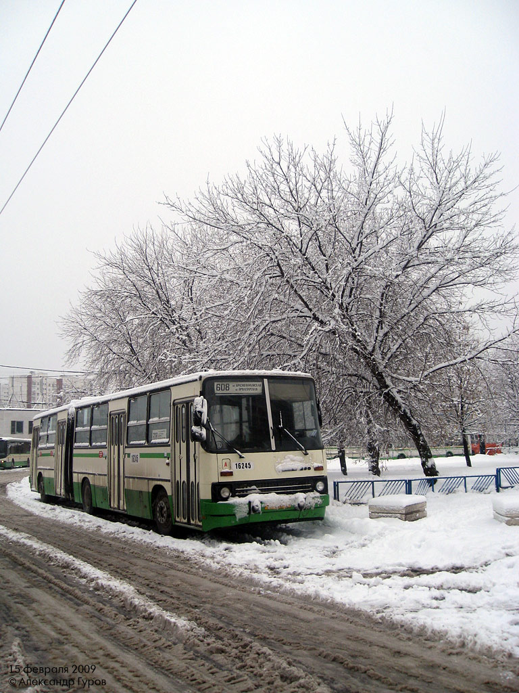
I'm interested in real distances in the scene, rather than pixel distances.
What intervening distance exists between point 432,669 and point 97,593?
424 centimetres

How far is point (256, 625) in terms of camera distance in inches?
231

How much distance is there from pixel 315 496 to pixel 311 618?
4832 mm

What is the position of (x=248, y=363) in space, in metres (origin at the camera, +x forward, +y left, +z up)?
(17.81, 0.32, -0.49)

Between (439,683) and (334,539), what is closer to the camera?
(439,683)

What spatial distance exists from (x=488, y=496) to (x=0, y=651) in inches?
470

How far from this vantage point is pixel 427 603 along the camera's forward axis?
6.38 meters

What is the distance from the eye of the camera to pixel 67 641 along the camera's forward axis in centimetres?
553

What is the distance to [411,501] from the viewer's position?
37.2 ft

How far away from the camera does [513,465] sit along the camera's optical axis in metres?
29.1

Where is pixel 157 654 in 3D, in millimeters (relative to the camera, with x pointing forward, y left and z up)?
(5156, 841, -2540)

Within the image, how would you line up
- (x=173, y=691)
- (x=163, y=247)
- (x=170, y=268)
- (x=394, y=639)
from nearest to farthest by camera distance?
(x=173, y=691) < (x=394, y=639) < (x=170, y=268) < (x=163, y=247)

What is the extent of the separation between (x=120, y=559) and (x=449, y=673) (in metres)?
6.19

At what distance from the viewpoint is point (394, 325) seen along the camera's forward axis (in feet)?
56.4

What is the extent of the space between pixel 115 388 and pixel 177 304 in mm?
5617

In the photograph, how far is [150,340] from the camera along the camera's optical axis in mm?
24844

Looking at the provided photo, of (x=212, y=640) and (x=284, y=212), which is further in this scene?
(x=284, y=212)

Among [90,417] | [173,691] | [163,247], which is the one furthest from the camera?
[163,247]

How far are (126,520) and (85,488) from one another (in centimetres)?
234

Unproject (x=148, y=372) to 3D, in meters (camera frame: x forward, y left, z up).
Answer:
(24.61, 4.39, -1.03)

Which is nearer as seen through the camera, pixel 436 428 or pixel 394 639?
pixel 394 639

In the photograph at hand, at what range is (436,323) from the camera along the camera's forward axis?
17.4 meters

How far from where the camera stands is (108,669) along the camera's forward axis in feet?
15.8
